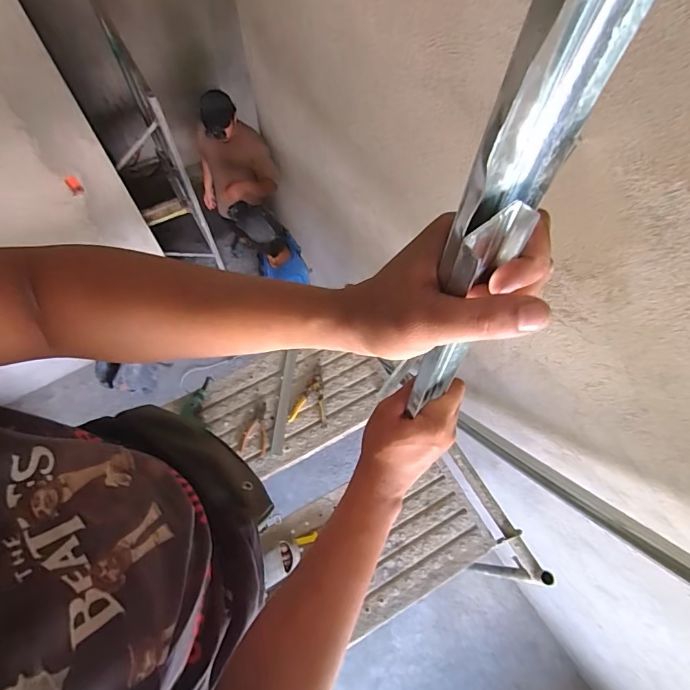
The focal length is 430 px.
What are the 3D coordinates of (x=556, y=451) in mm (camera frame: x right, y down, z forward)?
(816, 410, 1664)

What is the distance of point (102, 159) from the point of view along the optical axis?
7.177 feet

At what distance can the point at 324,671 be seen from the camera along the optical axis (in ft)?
1.145

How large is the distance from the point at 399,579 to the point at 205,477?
1014 mm

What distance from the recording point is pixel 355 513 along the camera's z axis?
39.7 cm

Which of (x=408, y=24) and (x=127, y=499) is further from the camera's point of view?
(x=408, y=24)

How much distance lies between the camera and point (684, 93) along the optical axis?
752 millimetres

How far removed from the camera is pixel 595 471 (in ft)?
5.050

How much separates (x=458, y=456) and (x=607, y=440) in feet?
1.566

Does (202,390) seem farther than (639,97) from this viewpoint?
Yes

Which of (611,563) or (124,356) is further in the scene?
(611,563)

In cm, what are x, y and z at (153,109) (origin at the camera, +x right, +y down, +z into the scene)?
(-102.8, -126.4, 231.5)

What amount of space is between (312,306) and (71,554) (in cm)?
24.3

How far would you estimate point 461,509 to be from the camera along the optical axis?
1416 mm

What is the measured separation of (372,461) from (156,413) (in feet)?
1.135

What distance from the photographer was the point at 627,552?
5.787 feet

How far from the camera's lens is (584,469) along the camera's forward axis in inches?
62.04

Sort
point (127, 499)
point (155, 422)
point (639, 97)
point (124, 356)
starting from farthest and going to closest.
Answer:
point (639, 97), point (155, 422), point (127, 499), point (124, 356)

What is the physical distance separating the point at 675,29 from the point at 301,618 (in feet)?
3.367

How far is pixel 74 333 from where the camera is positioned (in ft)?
1.037

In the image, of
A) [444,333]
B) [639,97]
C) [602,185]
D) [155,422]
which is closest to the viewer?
[444,333]

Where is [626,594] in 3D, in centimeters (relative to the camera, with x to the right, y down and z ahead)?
(119.1, 105.4, 182.3)

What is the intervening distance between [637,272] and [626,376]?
0.325m
